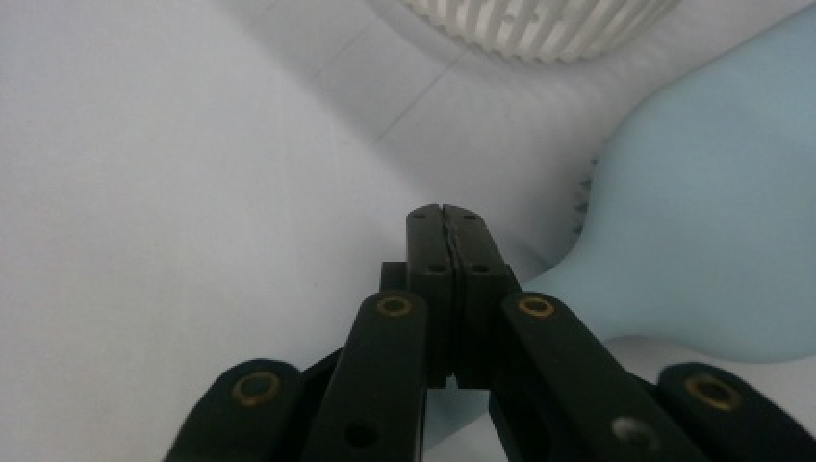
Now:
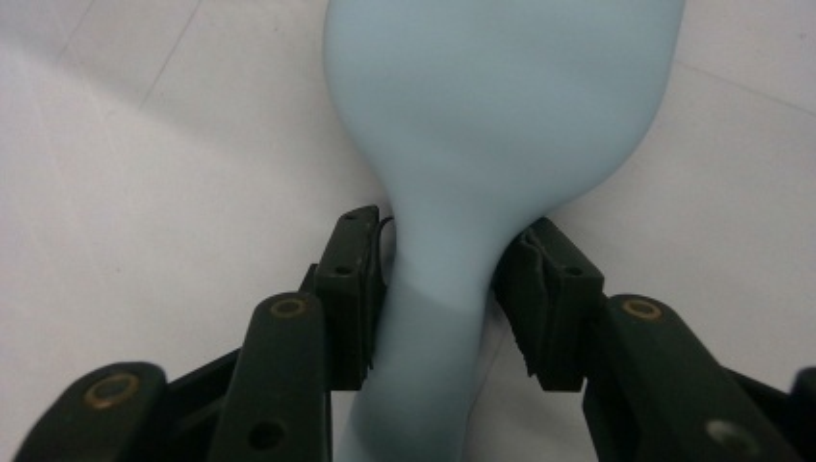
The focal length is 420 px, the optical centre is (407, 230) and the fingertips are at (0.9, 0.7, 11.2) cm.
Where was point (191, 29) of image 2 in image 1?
[432, 92]
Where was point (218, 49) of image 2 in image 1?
[451, 117]
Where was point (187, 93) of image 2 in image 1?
[415, 147]
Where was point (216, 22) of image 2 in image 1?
[455, 93]
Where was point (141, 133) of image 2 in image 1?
[366, 169]
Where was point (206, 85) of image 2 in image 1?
[434, 145]
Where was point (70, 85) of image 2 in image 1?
[314, 107]
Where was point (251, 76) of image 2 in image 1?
[474, 150]
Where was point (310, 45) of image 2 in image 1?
[533, 142]
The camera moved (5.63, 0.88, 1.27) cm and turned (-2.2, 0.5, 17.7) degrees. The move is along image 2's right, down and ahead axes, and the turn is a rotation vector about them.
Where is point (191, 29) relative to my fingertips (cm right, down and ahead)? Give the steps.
Match in image 1: (432, 92)
Lens distortion: small
With the camera's turn undone = (432, 92) rotated by (2.2, -0.5, -17.7) degrees = (382, 74)
Disparity in x = 382 - 191 = 191 px
Pixels from centre = 382 - 407 = -25 px
Depth = (focal length * move right - pixels from centre * move ahead) / disparity = (420 * 5.63 - (-25) * 1.27) / 191 = (2364.6 - (-31.75)) / 191 = 2396.35 / 191 = 12.5 cm
Right of the camera = (x - centre x) * depth / focal length = (191 - 407) * 12.5 / 420 = -6.4 cm
Down from the camera = (y - centre y) * depth / focal length = (29 - 230) * 12.5 / 420 = -6.0 cm
Offset = (right, down, depth) - fingertips = (-6.4, -6.0, 12.5) - (0.9, 0.7, 11.2) = (-7.3, -6.7, 1.3) cm
Between the fingers? no
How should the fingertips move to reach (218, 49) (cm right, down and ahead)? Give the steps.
Match in image 1: (451, 117)
Lens distortion: small
With the camera's turn undone = (451, 117) rotated by (2.2, -0.5, -17.7) degrees = (409, 92)
Disparity in x = 409 - 218 = 191 px
Pixels from centre = 409 - 407 = 2 px
Depth = (focal length * move right - pixels from centre * move ahead) / disparity = (420 * 5.63 - 2 * 1.27) / 191 = (2364.6 - 2.54) / 191 = 2362.06 / 191 = 12.4 cm
Right of the camera = (x - centre x) * depth / focal length = (218 - 407) * 12.4 / 420 = -5.6 cm
Down from the camera = (y - centre y) * depth / focal length = (49 - 230) * 12.4 / 420 = -5.3 cm
Offset = (right, down, depth) - fingertips = (-5.6, -5.3, 12.4) - (0.9, 0.7, 11.2) = (-6.5, -6.0, 1.2) cm
Between the fingers? no
